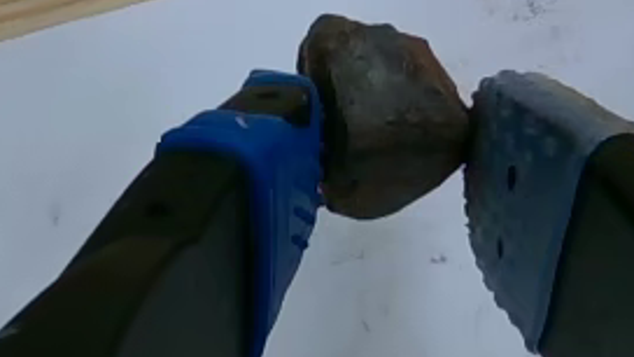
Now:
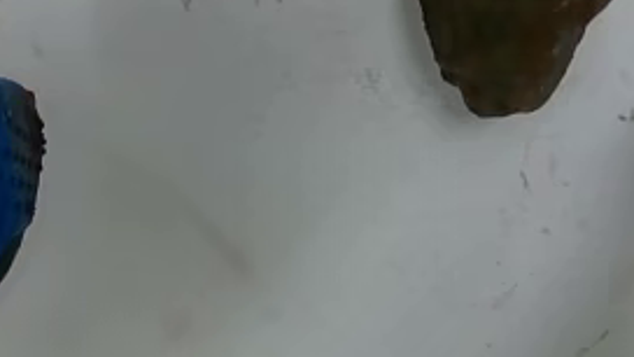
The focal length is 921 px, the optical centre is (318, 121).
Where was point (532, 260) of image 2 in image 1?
out of view
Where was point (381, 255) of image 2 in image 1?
out of view
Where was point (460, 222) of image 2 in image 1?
out of view
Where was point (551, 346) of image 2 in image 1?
out of view
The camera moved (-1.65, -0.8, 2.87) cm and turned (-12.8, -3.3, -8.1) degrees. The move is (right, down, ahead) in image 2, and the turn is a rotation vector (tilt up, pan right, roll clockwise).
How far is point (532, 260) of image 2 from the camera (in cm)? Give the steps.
Match in image 1: out of view, so can't triangulate
Depth by eye ≈ 14.7 cm
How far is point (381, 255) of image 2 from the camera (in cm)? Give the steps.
Match in image 1: out of view, so can't triangulate
Depth by eye ≈ 14.5 cm
